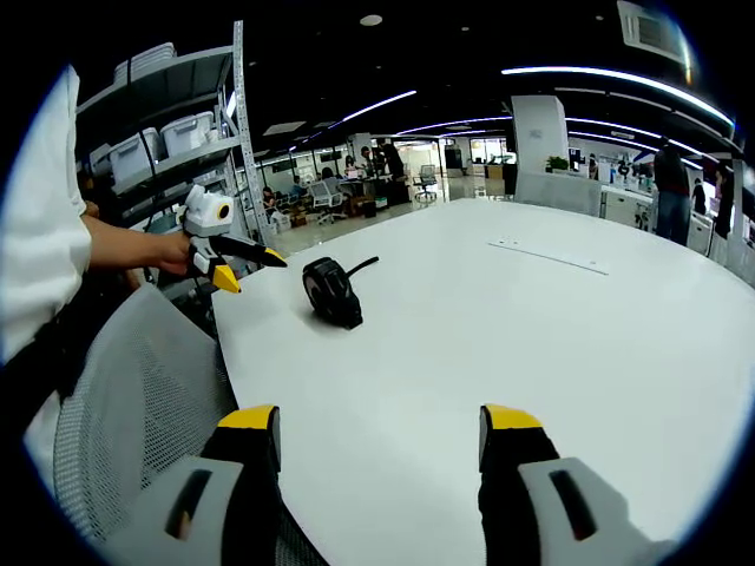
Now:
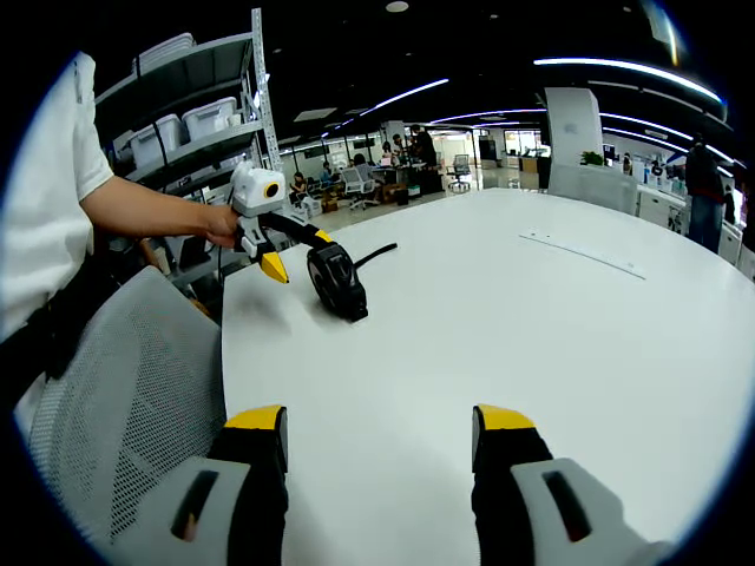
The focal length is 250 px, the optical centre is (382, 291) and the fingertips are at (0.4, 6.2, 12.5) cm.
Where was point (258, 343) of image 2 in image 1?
[263, 353]
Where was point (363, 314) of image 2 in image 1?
[359, 321]
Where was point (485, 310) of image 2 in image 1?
[466, 312]
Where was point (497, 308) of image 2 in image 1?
[476, 309]
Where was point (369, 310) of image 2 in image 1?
[363, 318]
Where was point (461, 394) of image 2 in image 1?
[454, 396]
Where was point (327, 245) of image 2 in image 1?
[322, 261]
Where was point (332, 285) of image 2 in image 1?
[330, 297]
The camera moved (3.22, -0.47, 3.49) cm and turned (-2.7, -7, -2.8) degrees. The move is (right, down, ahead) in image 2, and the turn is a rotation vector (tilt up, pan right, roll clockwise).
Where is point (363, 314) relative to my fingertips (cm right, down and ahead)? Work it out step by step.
Same point in image 1: (359, 321)
Lens distortion: small
Corrected for the turn = (359, 321) rotated by (2.7, 7, 2.8) degrees = (388, 309)
Disparity in x = 388 − 363 = 25 px
Pixels from centre = 388 − 382 = 6 px
Depth = (focal length × move right − pixels from centre × move ahead) / disparity = (250 × 3.22 − 6 × 3.49) / 25 = (805 − 20.94) / 25 = 784.06 / 25 = 31.4 cm
Right of the camera = (x − centre x) × depth / focal length = (363 − 382) × 31.4 / 250 = -2.4 cm
Down from the camera = (y − centre y) × depth / focal length = (314 − 291) × 31.4 / 250 = 2.9 cm
From the fingertips = (right, down, depth) − fingertips = (-2.4, 2.9, 31.4) − (0.4, 6.2, 12.5) = (-2.8, -3.3, 18.9) cm
Is that point where the fingertips would close? no
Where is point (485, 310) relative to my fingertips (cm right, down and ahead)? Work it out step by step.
Same point in image 1: (466, 312)
Lens distortion: too large to triangulate
Depth ≈ 27.6 cm
Right of the camera ≈ 12.1 cm
Down from the camera ≈ 2.3 cm
From the fingertips = (right, down, depth) − fingertips = (12.1, 2.3, 27.6) − (0.4, 6.2, 12.5) = (11.7, -3.9, 15.1) cm
Is that point where the fingertips would close? no
